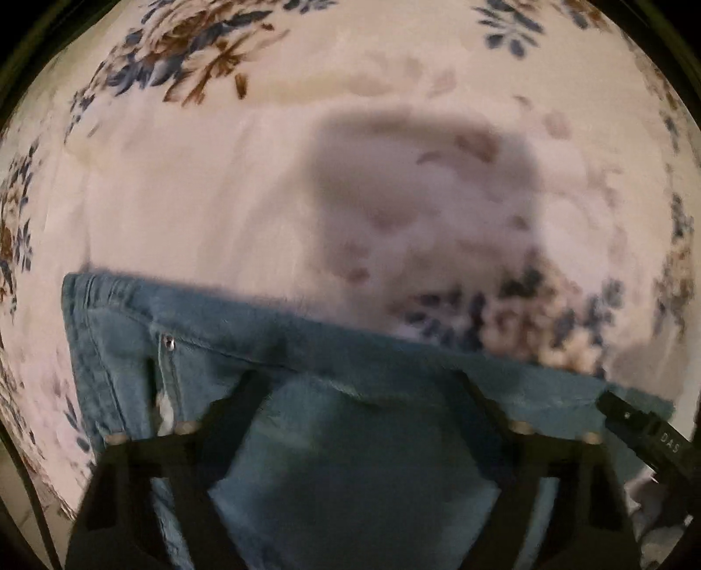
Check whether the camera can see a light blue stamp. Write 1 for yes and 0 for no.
0

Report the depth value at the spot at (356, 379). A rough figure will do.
around 110 mm

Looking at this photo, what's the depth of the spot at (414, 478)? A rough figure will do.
around 100 mm

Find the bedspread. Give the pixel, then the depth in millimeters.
(219, 176), 119 mm

